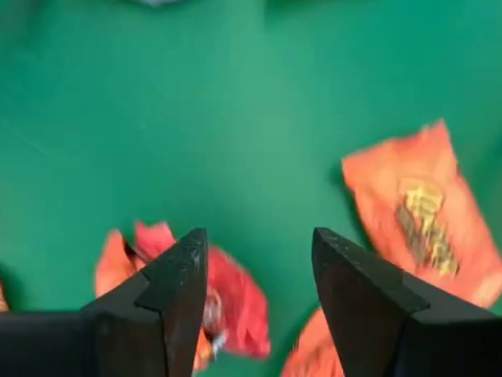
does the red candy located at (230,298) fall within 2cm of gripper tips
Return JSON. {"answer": false}
